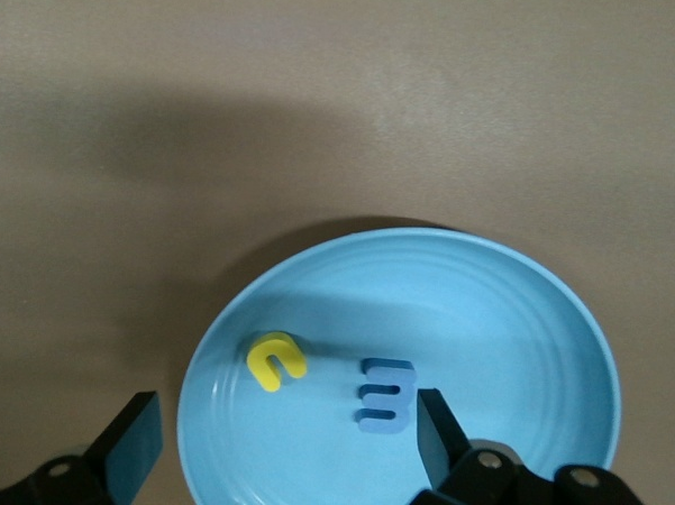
Which is it in the photo: is the blue letter near [388, 394] up or down from the blue plate near [540, 303]?
Options: up | down
=> down
Tell me the move, in the camera's own directions (left/right, up/down, forward/back), that brings the yellow letter near [275, 360] to where the blue plate near [540, 303] is.
Options: right 0.118 meters, down 0.029 meters, back 0.014 meters | left 0.118 meters, up 0.029 meters, back 0.014 meters | left 0.118 meters, down 0.029 meters, back 0.014 meters | right 0.118 meters, up 0.029 meters, back 0.014 meters
=> right 0.118 meters, up 0.029 meters, back 0.014 meters
Across the image, toward the blue letter near [388, 394], which way does the yellow letter near [275, 360] need to go? Left or right?
Options: left | right
=> right
